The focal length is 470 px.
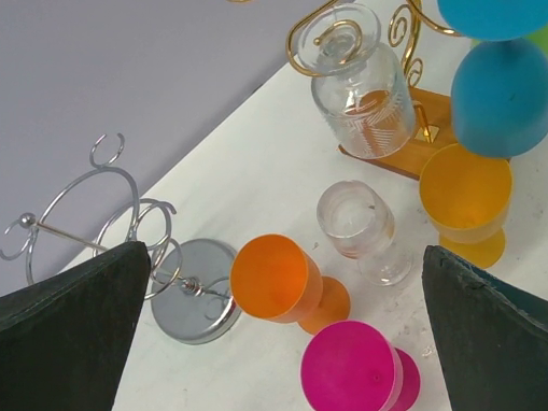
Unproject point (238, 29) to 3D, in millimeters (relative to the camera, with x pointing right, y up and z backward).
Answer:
(-52, 261, -691)

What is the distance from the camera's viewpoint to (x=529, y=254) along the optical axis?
20.21 inches

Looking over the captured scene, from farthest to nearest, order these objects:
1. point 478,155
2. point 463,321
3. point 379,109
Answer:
1. point 478,155
2. point 379,109
3. point 463,321

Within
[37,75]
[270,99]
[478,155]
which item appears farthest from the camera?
[270,99]

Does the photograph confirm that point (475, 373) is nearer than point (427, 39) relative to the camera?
Yes

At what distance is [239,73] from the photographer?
0.749 metres

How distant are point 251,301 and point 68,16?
39.0 cm

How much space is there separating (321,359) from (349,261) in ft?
0.685

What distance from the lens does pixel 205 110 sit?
2.486ft

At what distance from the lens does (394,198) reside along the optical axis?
23.82 inches

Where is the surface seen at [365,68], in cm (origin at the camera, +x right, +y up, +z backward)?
(6.2, 9.2, -30.9)

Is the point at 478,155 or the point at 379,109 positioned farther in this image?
the point at 478,155

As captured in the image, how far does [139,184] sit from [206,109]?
16.5cm

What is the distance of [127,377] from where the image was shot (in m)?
0.667

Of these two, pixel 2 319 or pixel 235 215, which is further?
pixel 235 215

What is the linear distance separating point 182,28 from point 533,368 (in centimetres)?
64.6

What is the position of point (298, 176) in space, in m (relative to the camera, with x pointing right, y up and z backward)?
(0.037, 0.042, -0.677)

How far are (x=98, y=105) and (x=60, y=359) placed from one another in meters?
0.603

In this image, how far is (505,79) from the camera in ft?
1.093

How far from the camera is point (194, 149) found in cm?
77.9

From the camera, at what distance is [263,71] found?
77.1 centimetres

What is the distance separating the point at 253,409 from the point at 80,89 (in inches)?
18.19

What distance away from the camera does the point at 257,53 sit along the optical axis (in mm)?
741
